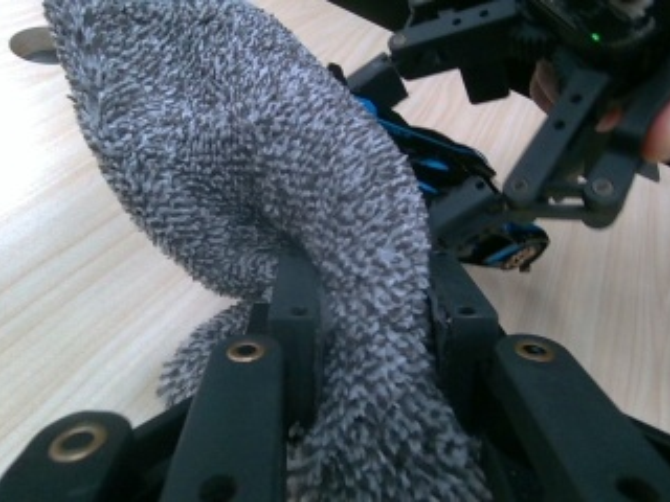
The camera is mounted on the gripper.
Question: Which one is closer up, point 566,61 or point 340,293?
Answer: point 340,293

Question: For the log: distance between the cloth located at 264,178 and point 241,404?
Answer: approximately 0.054 m

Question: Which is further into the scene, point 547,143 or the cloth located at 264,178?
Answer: point 547,143

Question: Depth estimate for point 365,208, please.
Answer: approximately 0.092 m

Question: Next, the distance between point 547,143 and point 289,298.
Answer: approximately 0.103 m

